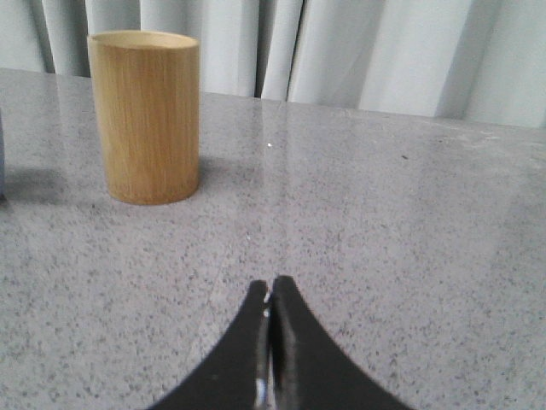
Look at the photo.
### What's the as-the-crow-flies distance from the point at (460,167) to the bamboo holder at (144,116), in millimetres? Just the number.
357

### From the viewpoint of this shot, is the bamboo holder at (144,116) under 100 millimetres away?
No

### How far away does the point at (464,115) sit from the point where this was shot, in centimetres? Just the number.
69.8

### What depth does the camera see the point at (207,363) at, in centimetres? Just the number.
7.4

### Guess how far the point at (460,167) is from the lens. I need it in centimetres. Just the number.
48.6

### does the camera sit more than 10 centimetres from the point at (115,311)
Yes

